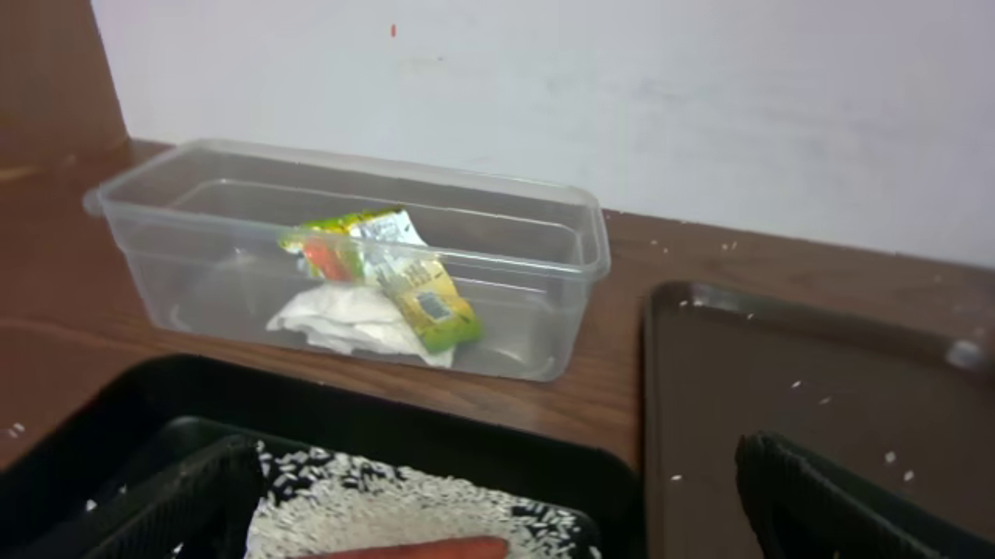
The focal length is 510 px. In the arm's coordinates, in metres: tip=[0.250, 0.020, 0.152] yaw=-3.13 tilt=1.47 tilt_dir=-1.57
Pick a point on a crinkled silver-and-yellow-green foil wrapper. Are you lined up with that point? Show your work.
Crinkled silver-and-yellow-green foil wrapper: pixel (389, 272)
Going straight down, the gripper lands: below the picture
Offset right in the picture: about -0.056 m
Offset up in the picture: about 0.196 m
Picture right, in the arm's axes = (cos(yaw), sin(yaw)) = (cos(-3.13), sin(-3.13)) = (-1.000, -0.012)
Picture up, in the arm's axes = (-sin(yaw), cos(yaw)) = (0.012, -1.000)
Move = offset right * picture right + offset up * picture up = -0.056 * (-1.000, -0.012) + 0.196 * (0.012, -1.000) = (0.058, -0.195) m
Target = tip + move = (0.250, 0.020) + (0.058, -0.195) = (0.308, -0.175) m
Length of the move = sqrt(0.058^2 + (-0.195)^2) = 0.203 m
Lined up (within 0.02 m)? 0.203 >= 0.02, so no
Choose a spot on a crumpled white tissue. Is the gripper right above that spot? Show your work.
Crumpled white tissue: pixel (350, 317)
Going straight down, the gripper lands: below the picture
Offset right in the picture: about -0.082 m
Offset up in the picture: about 0.204 m
Picture right, in the arm's axes = (cos(yaw), sin(yaw)) = (cos(-3.13), sin(-3.13)) = (-1.000, -0.012)
Picture up, in the arm's axes = (-sin(yaw), cos(yaw)) = (0.012, -1.000)
Move = offset right * picture right + offset up * picture up = -0.082 * (-1.000, -0.012) + 0.204 * (0.012, -1.000) = (0.084, -0.203) m
Target = tip + move = (0.250, 0.020) + (0.084, -0.203) = (0.334, -0.183) m
Length of the move = sqrt(0.084^2 + (-0.203)^2) = 0.220 m
Lined up (within 0.02 m)? 0.220 >= 0.02, so no
